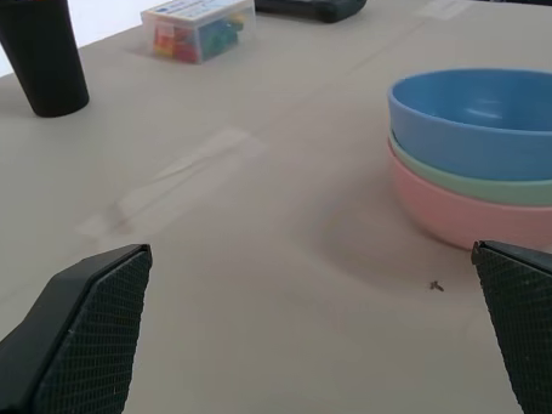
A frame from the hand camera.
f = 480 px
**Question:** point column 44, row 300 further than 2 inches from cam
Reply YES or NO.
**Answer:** YES

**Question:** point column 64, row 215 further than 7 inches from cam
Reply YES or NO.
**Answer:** YES

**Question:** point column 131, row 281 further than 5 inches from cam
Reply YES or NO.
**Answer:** NO

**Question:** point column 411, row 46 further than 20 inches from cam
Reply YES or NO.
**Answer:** YES

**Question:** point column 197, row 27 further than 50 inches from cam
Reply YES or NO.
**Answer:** NO

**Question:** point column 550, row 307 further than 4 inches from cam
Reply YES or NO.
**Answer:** NO

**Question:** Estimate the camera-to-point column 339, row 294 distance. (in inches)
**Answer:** 10.9 inches

